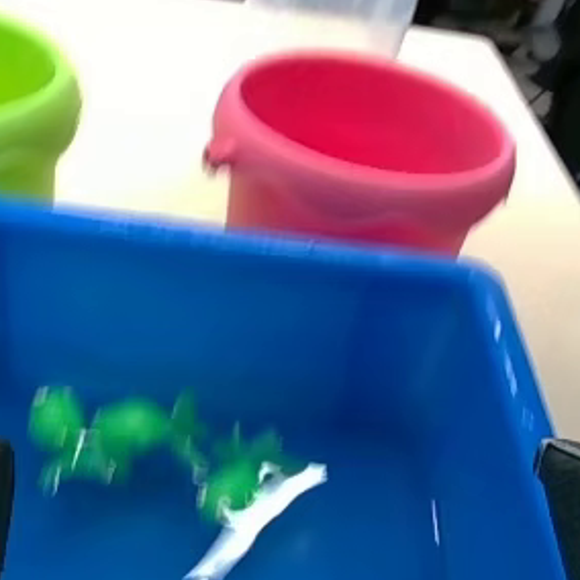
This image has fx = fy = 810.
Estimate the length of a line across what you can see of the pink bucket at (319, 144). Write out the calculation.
Actual span ≈ 10.8 cm
Endpoints: (214, 130), (513, 170)
Apparent span = sqrt((513 - 214)^2 + (170 - 130)^2) = 302 px
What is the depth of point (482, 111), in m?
0.319
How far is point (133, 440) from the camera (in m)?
0.244
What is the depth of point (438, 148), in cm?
34.5
